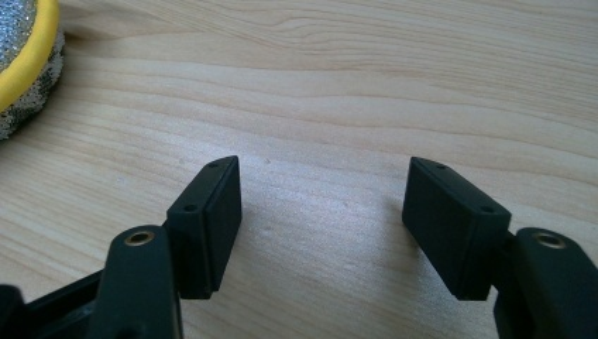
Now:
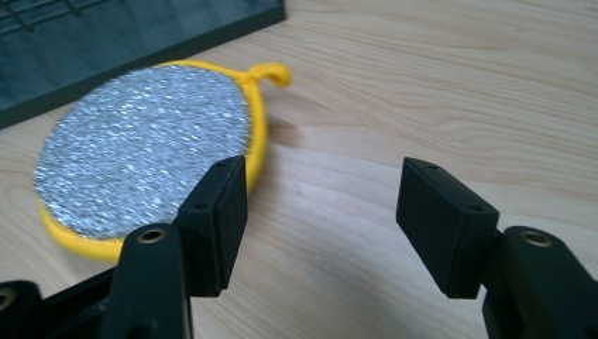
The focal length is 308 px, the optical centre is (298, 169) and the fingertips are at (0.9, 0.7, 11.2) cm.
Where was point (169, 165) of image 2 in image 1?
out of view
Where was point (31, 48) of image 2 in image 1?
out of view
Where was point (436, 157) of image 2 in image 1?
[272, 53]
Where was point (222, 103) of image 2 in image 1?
out of view
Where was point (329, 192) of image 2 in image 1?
[152, 97]
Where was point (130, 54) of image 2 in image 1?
out of view
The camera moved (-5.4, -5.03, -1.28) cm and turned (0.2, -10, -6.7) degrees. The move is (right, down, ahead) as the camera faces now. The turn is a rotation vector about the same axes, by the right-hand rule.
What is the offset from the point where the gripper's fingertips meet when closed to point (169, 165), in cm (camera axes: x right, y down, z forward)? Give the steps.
Same point in image 1: out of view, so can't triangulate
Depth by eye ≈ 13.9 cm
Right of the camera = (x - centre x) · depth / focal length = (169 - 298) · 13.9 / 308 = -5.8 cm
Down from the camera = (y - centre y) · depth / focal length = (165 - 169) · 13.9 / 308 = -0.2 cm
From the fingertips = (right, down, depth) - fingertips = (-5.8, -0.2, 13.9) - (0.9, 0.7, 11.2) = (-6.7, -0.9, 2.7) cm
Between the fingers? no
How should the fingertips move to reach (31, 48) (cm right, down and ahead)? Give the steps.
Same point in image 1: out of view, so can't triangulate
Depth by eye ≈ 21.8 cm
Right of the camera ≈ -19.1 cm
Down from the camera ≈ -8.6 cm
From the fingertips = (right, down, depth) - fingertips = (-19.1, -8.6, 21.8) - (0.9, 0.7, 11.2) = (-20.0, -9.3, 10.6) cm
Between the fingers? no
